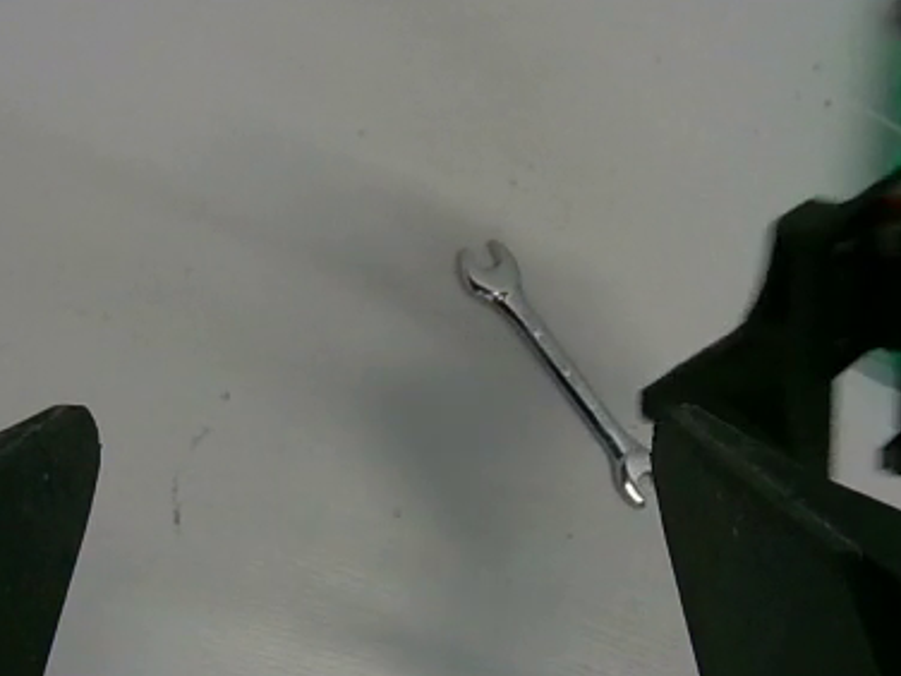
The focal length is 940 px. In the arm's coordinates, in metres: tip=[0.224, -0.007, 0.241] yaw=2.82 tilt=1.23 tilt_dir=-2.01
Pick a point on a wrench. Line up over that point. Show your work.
Wrench: at (490, 284)
Spot straight below the gripper: (196, 556)
Gap right in the image ~ 0.133 m
Gap up in the image ~ 0.135 m
Image right, in the arm's axes = (cos(yaw), sin(yaw)) = (cos(2.82), sin(2.82)) = (-0.949, 0.316)
Image up, in the arm's axes = (-sin(yaw), cos(yaw)) = (-0.316, -0.949)
Move = gap right * image right + gap up * image up = 0.133 * (-0.949, 0.316) + 0.135 * (-0.316, -0.949) = (-0.169, -0.086) m
Target = tip + move = (0.224, -0.007) + (-0.169, -0.086) = (0.055, -0.093) m
Length of the move = sqrt((-0.169)**2 + (-0.086)**2) = 0.190 m
Lined up before moving (within 0.02 m)? 0.190 >= 0.02, so no
